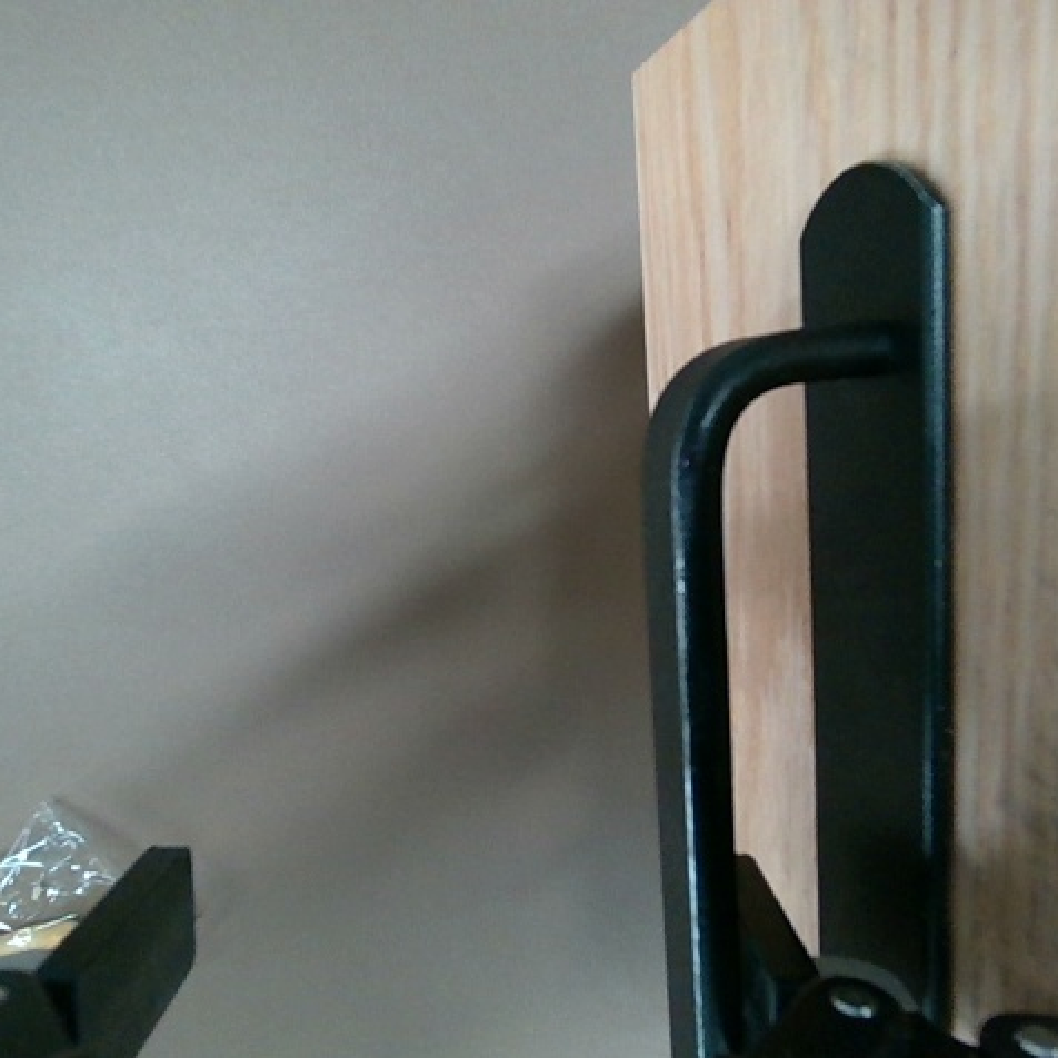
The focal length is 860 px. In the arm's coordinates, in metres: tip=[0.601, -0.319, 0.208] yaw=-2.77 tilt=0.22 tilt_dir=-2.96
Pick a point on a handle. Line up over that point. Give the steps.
Handle: pixel (690, 670)
Spot straight below the gripper: (368, 573)
Gap right in the image ≈ 0.027 m
Gap up in the image ≈ 0.045 m, ignoring height (the point only appears below the landing spot because of the viewpoint)
Image right, in the arm's axes = (cos(yaw), sin(yaw)) = (cos(-2.77), sin(-2.77)) = (-0.932, -0.363)
Image up, in the arm's axes = (-sin(yaw), cos(yaw)) = (0.363, -0.932)
Move = gap right × image right + gap up × image up = 0.027 × (-0.932, -0.363) + 0.045 × (0.363, -0.932) = (-0.009, -0.052) m
New position = tip + move = (0.601, -0.319) + (-0.009, -0.052) = (0.592, -0.371) m
Length of the move = √((-0.009)² + (-0.052)²) = 0.053 m
Lined up to begin with (within 0.02 m)? 0.053 ≥ 0.02, so no
